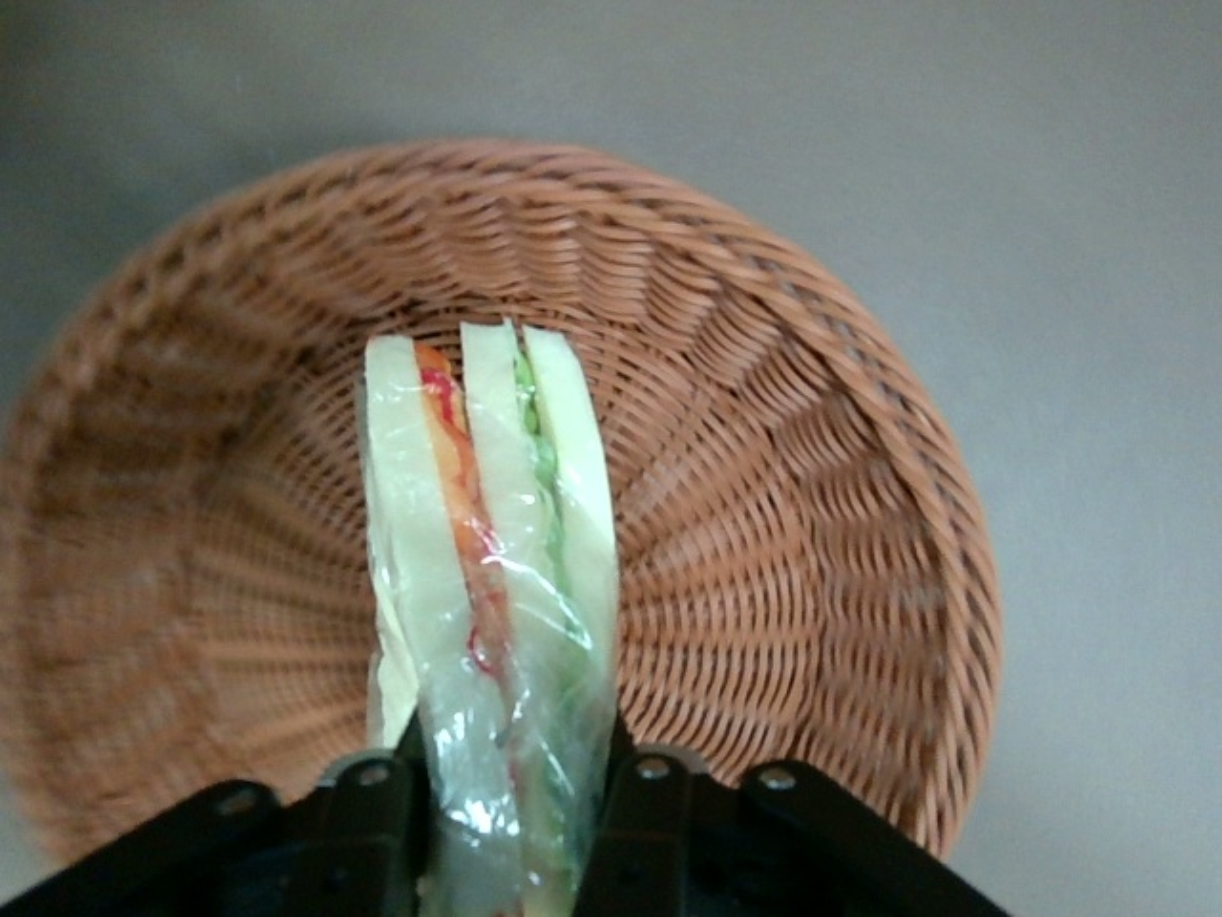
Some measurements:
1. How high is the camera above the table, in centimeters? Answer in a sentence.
It's 25.3 cm up.
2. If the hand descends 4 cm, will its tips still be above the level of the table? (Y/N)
Y
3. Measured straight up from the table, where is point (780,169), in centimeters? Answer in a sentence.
It's 0.0 cm up.
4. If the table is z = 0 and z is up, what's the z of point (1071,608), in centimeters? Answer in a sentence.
It's 0.0 cm up.
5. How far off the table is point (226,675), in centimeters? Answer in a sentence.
Its height is 1.5 cm.
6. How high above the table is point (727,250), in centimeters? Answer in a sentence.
Its height is 5.1 cm.
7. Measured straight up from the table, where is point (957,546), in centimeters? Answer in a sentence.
It's 5.6 cm up.
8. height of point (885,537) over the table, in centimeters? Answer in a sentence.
Its height is 3.9 cm.
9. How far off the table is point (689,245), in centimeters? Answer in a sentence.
Its height is 5.2 cm.
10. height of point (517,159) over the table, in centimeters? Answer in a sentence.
It's 5.3 cm up.
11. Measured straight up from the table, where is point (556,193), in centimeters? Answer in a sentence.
Its height is 5.1 cm.
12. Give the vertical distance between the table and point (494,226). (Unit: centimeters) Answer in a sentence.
It's 3.7 cm up.
